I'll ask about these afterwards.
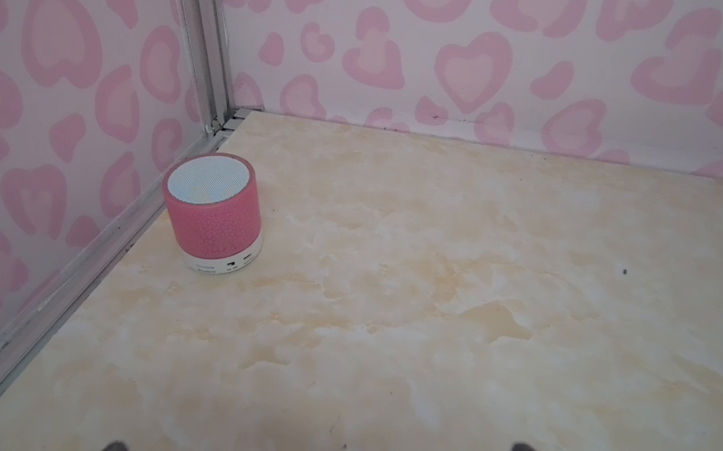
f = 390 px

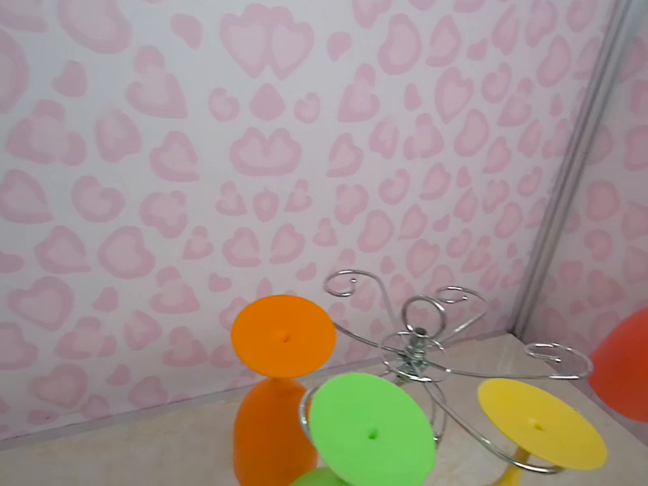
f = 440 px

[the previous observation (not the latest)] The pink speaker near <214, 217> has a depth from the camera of twenty-three centimetres.
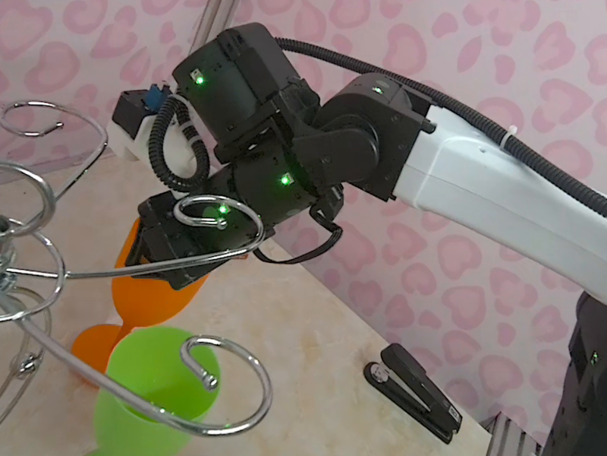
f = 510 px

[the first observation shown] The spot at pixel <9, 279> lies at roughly twenty-six centimetres from the camera.
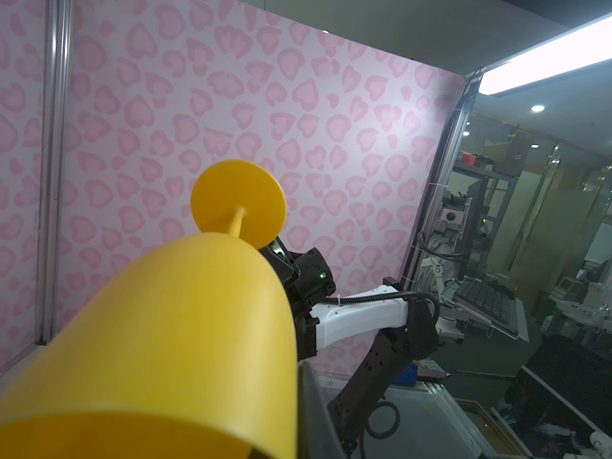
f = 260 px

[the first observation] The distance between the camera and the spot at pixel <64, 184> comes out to thirty centimetres.
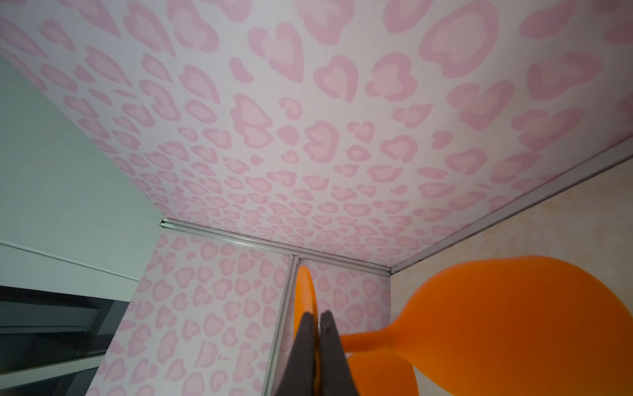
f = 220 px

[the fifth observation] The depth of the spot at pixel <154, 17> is twenty-eight centimetres.
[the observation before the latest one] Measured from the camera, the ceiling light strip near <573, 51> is forty-seven centimetres away.
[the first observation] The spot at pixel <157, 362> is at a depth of twenty-one centimetres.
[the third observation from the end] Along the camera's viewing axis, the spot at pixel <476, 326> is seventy-nine centimetres out.
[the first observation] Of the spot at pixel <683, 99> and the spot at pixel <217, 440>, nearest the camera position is the spot at pixel <217, 440>.
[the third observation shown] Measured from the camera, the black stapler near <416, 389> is seventy-one centimetres away.
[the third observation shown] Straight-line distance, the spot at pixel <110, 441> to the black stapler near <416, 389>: forty-three centimetres.
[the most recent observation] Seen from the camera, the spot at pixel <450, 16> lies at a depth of twenty-two centimetres.
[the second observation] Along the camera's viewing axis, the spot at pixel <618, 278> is eighty centimetres out.
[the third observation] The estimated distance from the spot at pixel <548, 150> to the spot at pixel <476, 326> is twenty-nine centimetres.
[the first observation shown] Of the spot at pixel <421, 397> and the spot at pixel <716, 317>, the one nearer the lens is the spot at pixel <421, 397>.
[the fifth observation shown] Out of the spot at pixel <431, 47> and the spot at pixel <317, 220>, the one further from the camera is the spot at pixel <317, 220>.
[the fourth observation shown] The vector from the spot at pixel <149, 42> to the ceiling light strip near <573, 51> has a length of eighty-seven centimetres.
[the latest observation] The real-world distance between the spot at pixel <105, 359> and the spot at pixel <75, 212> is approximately one hundred forty-four centimetres.
